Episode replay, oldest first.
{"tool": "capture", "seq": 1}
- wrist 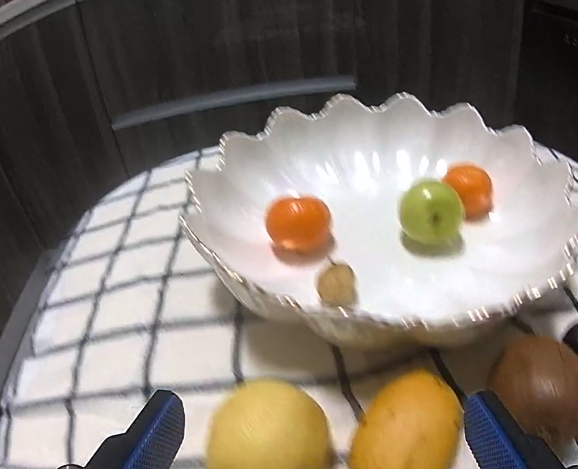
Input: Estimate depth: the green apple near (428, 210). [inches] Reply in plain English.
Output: Along the camera's viewing axis, the green apple near (428, 210) is 10.4 inches out.
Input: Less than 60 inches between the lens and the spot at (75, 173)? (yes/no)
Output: Yes
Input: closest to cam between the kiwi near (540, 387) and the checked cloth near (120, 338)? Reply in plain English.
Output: Of the kiwi near (540, 387) and the checked cloth near (120, 338), the one in front from the camera's view is the kiwi.
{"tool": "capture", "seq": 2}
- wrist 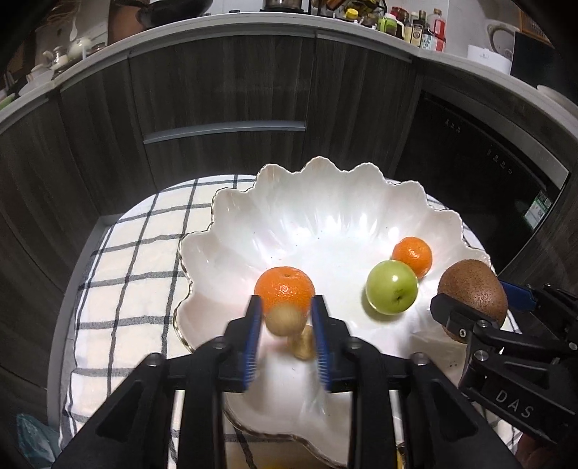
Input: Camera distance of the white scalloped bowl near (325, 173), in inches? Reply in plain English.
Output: The camera sees the white scalloped bowl near (325, 173) at a depth of 9.7 inches.
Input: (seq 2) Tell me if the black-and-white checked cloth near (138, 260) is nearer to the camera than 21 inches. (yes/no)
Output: Yes
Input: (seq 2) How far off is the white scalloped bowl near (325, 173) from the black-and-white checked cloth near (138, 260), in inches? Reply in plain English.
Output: distance from the black-and-white checked cloth near (138, 260) to the white scalloped bowl near (325, 173) is roughly 9.6 inches
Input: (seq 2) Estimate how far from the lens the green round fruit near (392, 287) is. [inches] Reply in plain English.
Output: The green round fruit near (392, 287) appears at a camera distance of 6.4 inches.
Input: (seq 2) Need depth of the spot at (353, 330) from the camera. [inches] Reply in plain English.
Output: From where the picture was taken, the spot at (353, 330) is about 7.1 inches away.
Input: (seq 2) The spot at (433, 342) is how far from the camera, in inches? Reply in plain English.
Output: The depth of the spot at (433, 342) is 6.4 inches.
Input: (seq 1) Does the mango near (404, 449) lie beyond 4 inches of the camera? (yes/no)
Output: Yes
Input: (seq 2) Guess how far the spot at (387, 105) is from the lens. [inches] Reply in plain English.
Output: The camera sees the spot at (387, 105) at a depth of 24.7 inches.
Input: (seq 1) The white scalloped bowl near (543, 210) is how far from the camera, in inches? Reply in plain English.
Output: The camera sees the white scalloped bowl near (543, 210) at a depth of 10.1 inches.
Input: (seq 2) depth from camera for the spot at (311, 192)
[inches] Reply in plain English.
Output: The distance from the camera to the spot at (311, 192) comes out to 9.8 inches.
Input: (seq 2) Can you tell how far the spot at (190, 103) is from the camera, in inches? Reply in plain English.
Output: The depth of the spot at (190, 103) is 22.2 inches.
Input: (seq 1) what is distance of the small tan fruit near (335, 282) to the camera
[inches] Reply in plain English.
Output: The z-distance from the camera to the small tan fruit near (335, 282) is 9.4 inches.
